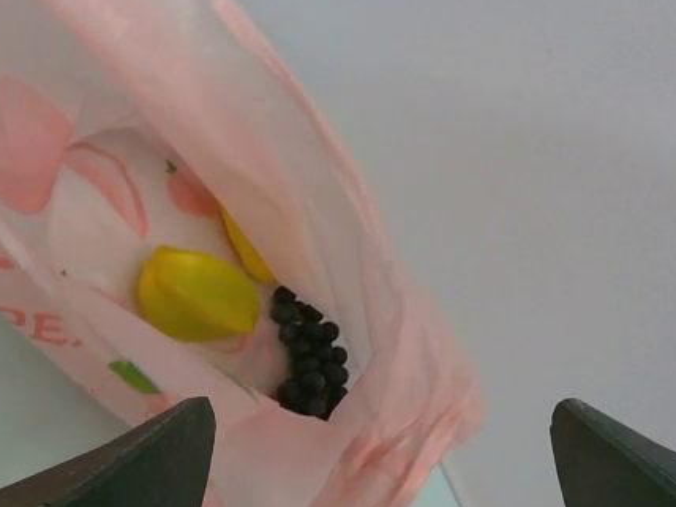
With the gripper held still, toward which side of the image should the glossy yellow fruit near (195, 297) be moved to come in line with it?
right
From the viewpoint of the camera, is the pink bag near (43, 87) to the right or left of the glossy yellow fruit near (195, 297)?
left
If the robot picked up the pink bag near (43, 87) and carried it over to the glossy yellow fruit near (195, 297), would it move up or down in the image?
down
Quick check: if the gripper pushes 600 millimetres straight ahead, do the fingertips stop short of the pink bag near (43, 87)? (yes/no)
no
